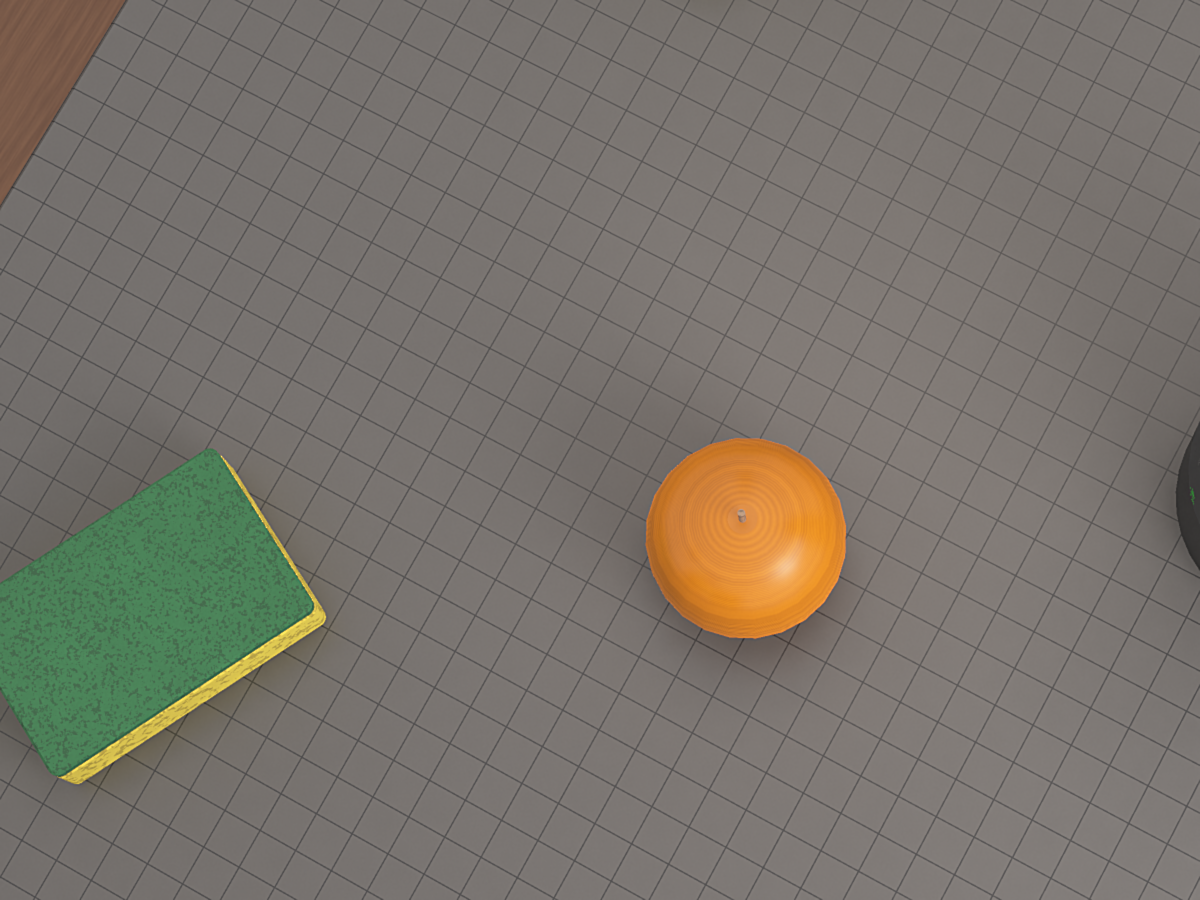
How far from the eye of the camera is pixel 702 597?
0.950 metres

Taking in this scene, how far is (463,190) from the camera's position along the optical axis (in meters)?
1.044

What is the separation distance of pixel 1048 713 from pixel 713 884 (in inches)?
5.07

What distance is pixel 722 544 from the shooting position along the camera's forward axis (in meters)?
0.943

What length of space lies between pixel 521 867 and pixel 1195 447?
0.269m

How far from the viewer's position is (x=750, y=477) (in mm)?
948

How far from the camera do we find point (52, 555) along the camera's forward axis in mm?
996

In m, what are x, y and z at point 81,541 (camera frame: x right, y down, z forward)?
(-0.180, 0.032, 0.996)

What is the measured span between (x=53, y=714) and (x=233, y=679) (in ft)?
0.208

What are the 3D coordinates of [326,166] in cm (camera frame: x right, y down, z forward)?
(-10.0, -10.4, 105.0)

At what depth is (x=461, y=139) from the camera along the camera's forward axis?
104.8cm

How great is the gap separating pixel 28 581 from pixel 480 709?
0.163 m

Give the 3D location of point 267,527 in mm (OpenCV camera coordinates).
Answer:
(-116, 27, 1002)

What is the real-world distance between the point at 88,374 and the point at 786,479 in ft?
0.872

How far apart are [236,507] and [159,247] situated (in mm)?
114

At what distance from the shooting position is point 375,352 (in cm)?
103.3

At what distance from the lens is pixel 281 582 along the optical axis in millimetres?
987

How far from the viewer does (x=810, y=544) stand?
94.7 cm
